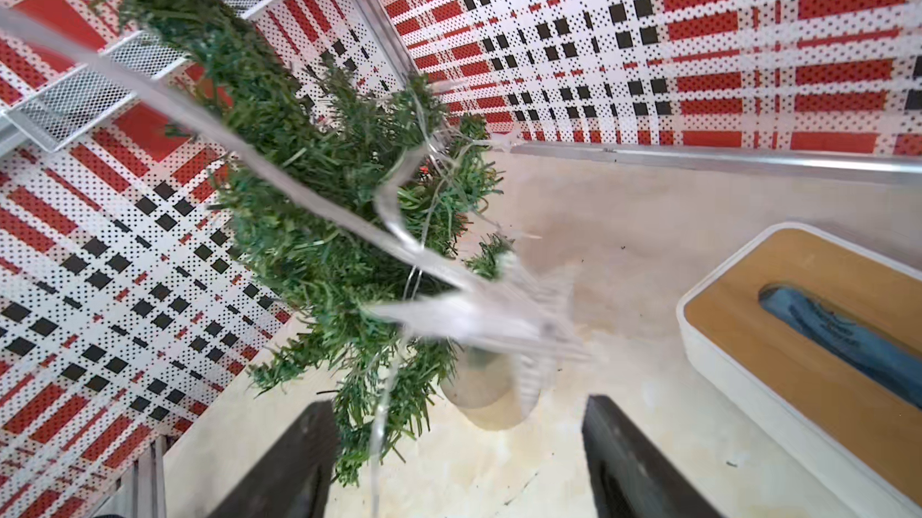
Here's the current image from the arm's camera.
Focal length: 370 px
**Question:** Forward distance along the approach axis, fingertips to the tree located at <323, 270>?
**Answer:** 10.2 centimeters from the fingertips.

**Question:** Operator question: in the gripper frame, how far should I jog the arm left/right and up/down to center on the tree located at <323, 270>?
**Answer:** The gripper should go 7.1 centimeters to the left and 2.3 centimeters down.

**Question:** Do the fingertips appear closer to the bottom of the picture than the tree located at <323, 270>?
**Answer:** Yes.

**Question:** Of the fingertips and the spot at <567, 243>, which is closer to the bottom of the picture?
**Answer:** The fingertips are nearer the bottom of the picture than the spot at <567, 243>.

